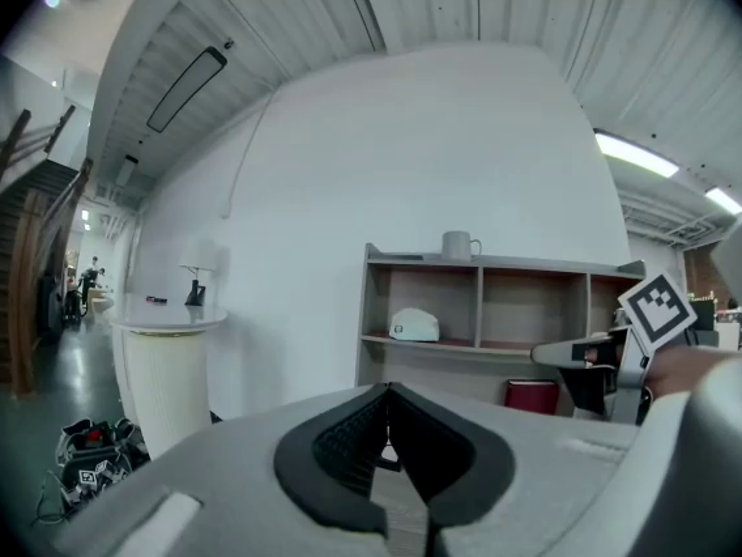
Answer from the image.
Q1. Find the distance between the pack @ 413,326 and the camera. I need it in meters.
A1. 0.511

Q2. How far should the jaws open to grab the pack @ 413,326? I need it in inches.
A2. 3.4

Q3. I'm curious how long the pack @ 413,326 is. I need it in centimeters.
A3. 12.9

